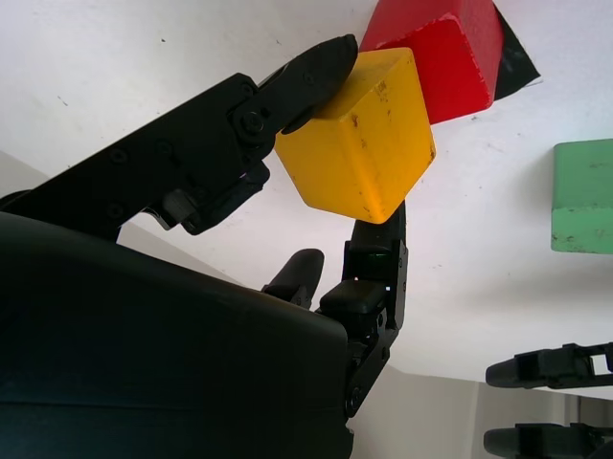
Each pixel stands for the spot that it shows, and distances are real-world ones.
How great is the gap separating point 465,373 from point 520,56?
763 mm

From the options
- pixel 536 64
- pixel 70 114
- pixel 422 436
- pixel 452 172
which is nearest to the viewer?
pixel 536 64

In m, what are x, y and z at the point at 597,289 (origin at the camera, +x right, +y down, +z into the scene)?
(0.269, 0.056, 0.355)

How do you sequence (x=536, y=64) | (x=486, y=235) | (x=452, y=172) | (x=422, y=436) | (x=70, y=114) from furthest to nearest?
1. (x=422, y=436)
2. (x=70, y=114)
3. (x=486, y=235)
4. (x=452, y=172)
5. (x=536, y=64)

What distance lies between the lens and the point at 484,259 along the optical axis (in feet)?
1.225

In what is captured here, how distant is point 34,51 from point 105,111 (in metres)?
0.070

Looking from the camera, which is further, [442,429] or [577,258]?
[442,429]

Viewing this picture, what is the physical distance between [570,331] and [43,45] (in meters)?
0.626

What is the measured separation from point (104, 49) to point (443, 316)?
20.12 inches

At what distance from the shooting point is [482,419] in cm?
187.9

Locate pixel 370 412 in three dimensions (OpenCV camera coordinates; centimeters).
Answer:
(20.1, 65.9, 135.5)

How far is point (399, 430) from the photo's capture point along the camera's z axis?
143.4 centimetres

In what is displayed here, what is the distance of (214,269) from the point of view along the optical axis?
72.9 cm

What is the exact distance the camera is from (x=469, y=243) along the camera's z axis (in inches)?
14.06

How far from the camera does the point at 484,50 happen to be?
156mm

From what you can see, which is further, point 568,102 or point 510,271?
point 510,271

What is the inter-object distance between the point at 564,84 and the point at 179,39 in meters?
0.239

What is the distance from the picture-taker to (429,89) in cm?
16.5

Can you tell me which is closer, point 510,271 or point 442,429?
point 510,271

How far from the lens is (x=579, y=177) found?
20.8 centimetres

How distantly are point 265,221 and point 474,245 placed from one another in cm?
23.7

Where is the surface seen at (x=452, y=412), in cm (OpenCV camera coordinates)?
(62.9, 83.1, 170.3)

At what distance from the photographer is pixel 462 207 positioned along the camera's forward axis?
0.315m
